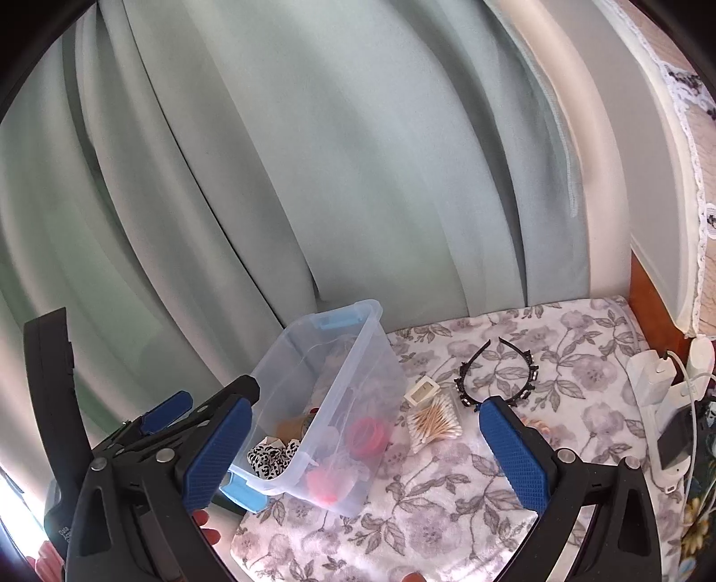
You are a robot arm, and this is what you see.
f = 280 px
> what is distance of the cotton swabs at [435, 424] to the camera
13.6 inches.
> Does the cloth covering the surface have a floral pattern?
Yes, it does.
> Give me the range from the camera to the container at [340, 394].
11.2 inches.
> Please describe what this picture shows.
A black gripper with blue pads is positioned over a flower-patterned cloth holding a translucent plastic bin, a pack of cotton swabs and a black headband, with pale green curtains behind them and white charging equipment to the right.
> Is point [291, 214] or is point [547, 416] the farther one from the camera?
Point [291, 214].
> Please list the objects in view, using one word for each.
Bin, headband, swabs, curtain, tablecloth, charger, cable, gripper
